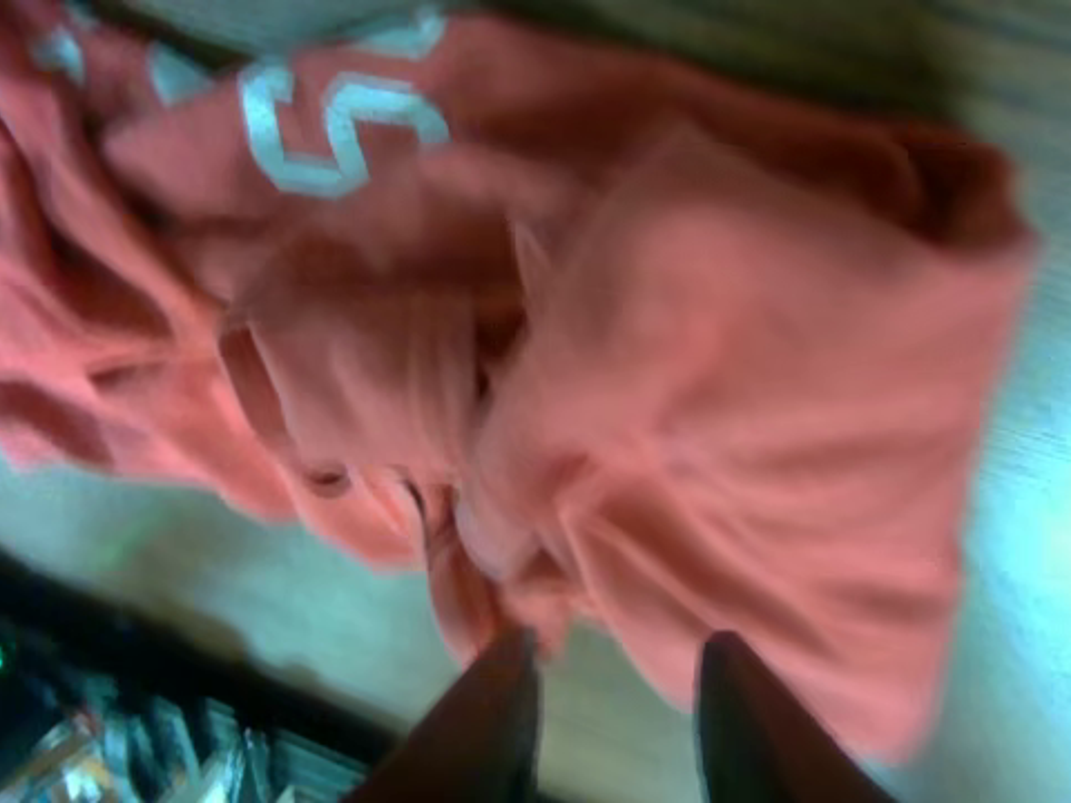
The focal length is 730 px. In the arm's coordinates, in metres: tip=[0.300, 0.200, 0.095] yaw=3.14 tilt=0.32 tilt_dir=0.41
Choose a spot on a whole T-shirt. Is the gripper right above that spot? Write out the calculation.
Whole T-shirt: at (715, 308)
Spot straight below the gripper: (704, 424)
Gap right in the picture ≈ 0.001 m
Gap up in the picture ≈ 0.026 m
Picture right, in the arm's axes = (cos(yaw), sin(yaw)) = (cos(3.14), sin(3.14)) = (-1.000, 0.002)
Picture up, in the arm's axes = (-sin(yaw), cos(yaw)) = (-0.002, -1.000)
Move = gap right · picture right + gap up · picture up = 0.001 · (-1.000, 0.002) + 0.026 · (-0.002, -1.000) = (-0.001, -0.026) m
New position = tip + move = (0.300, 0.200) + (-0.001, -0.026) = (0.299, 0.174) m
Distance to move = √((-0.001)² + (-0.026)²) = 0.026 m
Lined up (within 0.02 m)? 0.026 ≥ 0.02, so no
